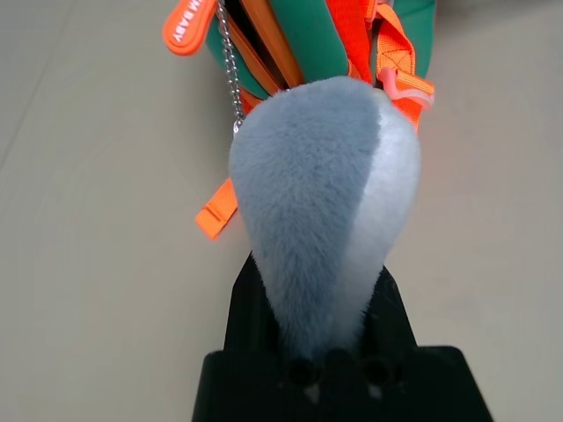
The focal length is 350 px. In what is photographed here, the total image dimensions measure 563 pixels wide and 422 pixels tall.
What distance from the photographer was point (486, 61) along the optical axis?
0.28 meters

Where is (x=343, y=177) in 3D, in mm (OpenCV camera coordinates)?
(12, -7, 71)

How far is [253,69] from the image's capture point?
0.567 ft

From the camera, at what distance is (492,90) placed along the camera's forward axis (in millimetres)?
266

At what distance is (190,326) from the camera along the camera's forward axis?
241 mm

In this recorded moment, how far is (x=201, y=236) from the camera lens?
27.0cm

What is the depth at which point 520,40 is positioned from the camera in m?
0.28

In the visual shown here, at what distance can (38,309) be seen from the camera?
272 mm

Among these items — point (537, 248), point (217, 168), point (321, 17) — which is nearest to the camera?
point (321, 17)

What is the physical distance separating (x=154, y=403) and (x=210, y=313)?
0.217 feet

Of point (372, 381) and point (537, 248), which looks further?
point (537, 248)

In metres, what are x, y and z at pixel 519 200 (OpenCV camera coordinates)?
(0.156, -0.008, 0.227)

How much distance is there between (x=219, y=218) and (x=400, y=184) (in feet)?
0.68

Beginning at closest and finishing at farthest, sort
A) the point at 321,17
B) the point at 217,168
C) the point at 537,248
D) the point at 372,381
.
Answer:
the point at 372,381 → the point at 321,17 → the point at 537,248 → the point at 217,168

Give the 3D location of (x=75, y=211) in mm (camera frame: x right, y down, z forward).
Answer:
(-185, -1, 308)

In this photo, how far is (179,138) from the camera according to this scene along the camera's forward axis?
0.32m

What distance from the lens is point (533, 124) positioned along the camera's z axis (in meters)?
0.25

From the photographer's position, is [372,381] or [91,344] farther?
[91,344]

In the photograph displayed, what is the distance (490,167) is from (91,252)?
31.2 cm

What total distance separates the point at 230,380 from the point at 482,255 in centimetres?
20.8

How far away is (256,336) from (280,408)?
1.9cm

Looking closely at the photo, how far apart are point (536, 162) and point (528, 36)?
0.12 m

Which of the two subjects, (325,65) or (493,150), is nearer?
(325,65)
